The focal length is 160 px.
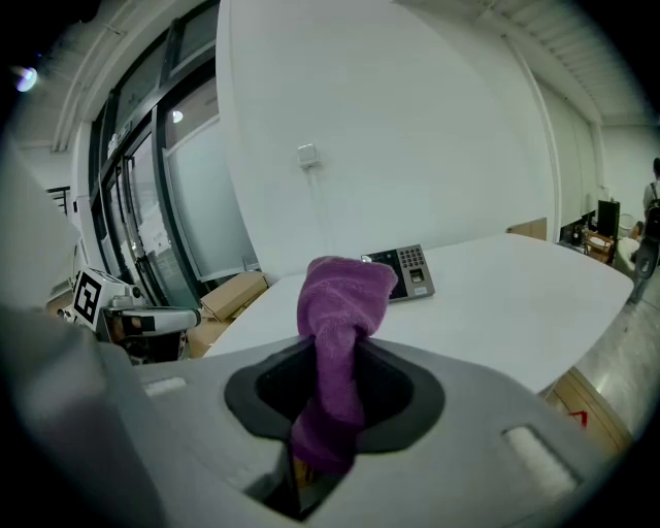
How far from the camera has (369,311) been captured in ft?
0.332

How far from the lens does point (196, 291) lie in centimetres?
112.7

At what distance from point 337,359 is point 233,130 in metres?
0.949

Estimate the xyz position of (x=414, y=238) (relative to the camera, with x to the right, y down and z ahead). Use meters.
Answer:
(0.395, -0.110, 0.692)

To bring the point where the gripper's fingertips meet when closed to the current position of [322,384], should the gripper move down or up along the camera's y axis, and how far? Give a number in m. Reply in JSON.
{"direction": "down", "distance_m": 0.028}

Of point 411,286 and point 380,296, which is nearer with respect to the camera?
point 380,296

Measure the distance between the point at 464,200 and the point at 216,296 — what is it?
1.260 meters

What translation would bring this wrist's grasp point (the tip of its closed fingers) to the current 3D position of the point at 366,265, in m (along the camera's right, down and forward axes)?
(0.032, -0.050, 0.005)

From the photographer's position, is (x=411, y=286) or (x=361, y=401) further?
(x=411, y=286)

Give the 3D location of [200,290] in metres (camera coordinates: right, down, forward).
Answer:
(-1.199, 0.262, 1.169)

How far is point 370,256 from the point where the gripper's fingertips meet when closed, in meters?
0.315

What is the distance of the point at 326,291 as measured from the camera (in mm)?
110

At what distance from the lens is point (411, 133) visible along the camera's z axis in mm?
541

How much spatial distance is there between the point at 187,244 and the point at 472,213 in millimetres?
2089

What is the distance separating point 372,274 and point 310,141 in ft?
2.360

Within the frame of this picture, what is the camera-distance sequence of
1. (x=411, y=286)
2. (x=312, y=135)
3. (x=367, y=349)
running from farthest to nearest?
(x=312, y=135), (x=411, y=286), (x=367, y=349)

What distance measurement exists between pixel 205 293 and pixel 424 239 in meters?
1.765

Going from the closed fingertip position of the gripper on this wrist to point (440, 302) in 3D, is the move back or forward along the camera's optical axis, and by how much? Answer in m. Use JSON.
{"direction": "forward", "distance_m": 0.191}

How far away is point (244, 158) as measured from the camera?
0.588 meters

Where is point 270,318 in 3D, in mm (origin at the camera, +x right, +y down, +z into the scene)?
(-184, 171, 438)

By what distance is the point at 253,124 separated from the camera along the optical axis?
21.25 inches

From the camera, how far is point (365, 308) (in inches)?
4.01

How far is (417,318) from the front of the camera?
283 millimetres

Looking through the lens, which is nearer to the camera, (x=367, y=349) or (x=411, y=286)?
(x=367, y=349)

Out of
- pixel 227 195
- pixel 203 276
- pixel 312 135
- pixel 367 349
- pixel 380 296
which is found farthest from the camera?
pixel 203 276

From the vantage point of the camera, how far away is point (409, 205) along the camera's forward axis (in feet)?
2.124

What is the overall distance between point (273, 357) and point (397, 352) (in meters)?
0.066
